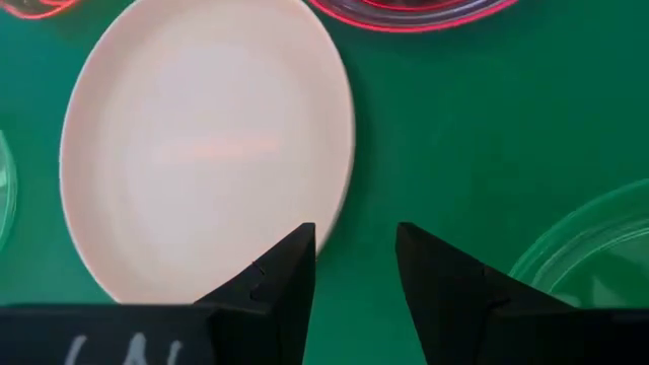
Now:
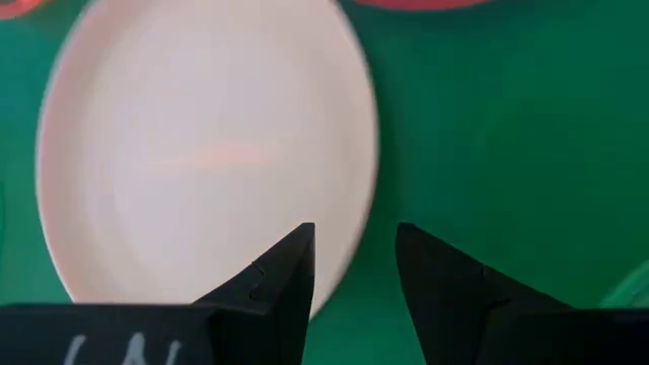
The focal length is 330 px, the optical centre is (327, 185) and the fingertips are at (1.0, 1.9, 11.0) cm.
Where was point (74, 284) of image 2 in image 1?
[102, 274]
